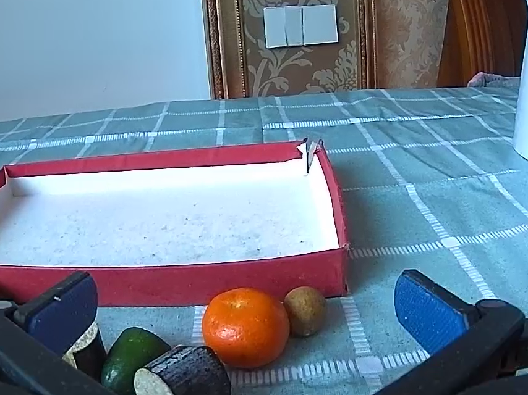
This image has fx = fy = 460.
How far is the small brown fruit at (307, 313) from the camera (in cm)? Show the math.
True size ≈ 2.8 cm
Edge pixels: (300, 286), (313, 335)
Apparent size = sqrt((313 - 300)^2 + (335 - 286)^2) = 51 px
Depth = focal length * true size / apparent size = 460 * 2.8 / 51 = 25.3 cm
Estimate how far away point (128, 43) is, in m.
0.941
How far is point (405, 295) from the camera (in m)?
0.122
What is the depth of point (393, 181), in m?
0.425
